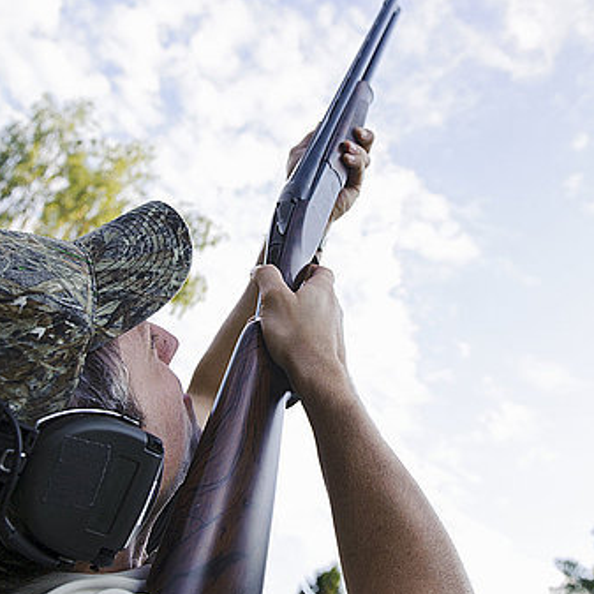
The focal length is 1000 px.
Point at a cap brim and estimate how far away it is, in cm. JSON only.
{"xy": [136, 267], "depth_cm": 61.8}
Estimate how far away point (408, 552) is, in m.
0.51
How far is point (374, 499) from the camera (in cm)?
53.7
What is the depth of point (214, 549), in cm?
54.5
